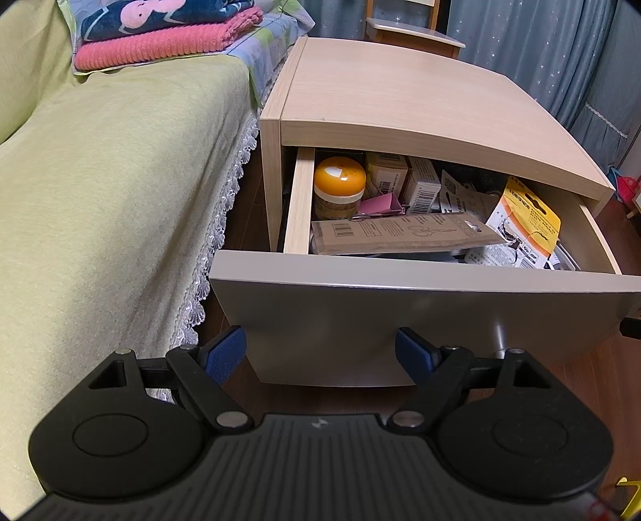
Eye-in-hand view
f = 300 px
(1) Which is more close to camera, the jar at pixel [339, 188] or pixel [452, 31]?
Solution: The jar at pixel [339, 188].
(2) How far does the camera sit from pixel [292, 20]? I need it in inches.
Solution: 34.5 in.
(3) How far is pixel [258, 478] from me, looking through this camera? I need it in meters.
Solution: 0.045 m.
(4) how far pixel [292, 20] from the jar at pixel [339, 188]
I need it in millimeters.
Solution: 1097 mm.
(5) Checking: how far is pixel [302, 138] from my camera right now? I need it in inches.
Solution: 8.7 in.
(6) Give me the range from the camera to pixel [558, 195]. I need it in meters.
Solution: 0.276 m.
